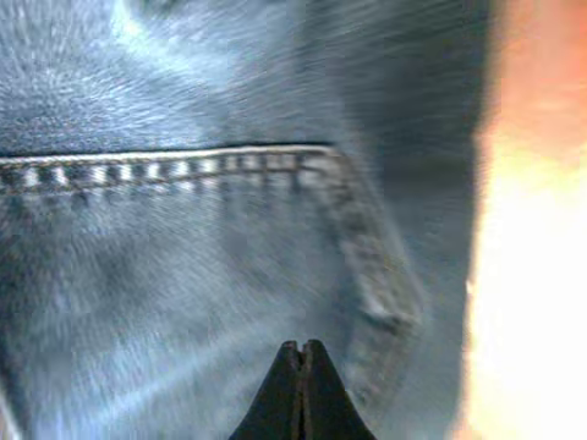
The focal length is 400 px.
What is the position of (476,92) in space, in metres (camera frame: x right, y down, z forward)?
(0.111, -0.078, 0.237)

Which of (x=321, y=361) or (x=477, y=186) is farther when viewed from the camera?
(x=477, y=186)

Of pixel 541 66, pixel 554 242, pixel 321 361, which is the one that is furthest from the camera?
pixel 554 242

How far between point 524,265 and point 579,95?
4.56 inches

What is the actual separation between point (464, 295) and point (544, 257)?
64mm

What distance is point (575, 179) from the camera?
257mm

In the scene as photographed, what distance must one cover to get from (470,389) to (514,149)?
0.170 m

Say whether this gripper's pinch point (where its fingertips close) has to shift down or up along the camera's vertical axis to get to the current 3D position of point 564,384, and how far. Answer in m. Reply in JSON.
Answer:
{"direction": "down", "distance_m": 0.089}

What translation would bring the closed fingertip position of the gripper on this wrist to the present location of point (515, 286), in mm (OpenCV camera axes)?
(151, 12, 173)

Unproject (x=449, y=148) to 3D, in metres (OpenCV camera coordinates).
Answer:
(0.095, -0.044, 0.239)

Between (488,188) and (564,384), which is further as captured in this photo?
(564,384)

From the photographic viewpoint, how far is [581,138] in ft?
0.829

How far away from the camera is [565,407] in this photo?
29.2cm

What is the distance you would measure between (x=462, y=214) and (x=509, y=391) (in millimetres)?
143

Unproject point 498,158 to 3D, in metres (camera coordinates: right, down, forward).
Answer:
(0.132, -0.040, 0.250)

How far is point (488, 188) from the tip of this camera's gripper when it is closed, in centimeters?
20.7

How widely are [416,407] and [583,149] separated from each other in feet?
0.664

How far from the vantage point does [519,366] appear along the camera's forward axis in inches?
11.03

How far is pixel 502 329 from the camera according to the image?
0.897 feet

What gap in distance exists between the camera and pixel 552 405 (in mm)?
290

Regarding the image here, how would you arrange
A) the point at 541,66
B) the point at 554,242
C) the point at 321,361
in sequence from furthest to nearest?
1. the point at 554,242
2. the point at 541,66
3. the point at 321,361

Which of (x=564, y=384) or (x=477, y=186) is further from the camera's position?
(x=564, y=384)

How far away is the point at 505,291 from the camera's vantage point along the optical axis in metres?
0.268

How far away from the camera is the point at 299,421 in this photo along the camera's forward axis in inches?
2.69

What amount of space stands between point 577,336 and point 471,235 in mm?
122

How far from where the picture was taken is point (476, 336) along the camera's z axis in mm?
271
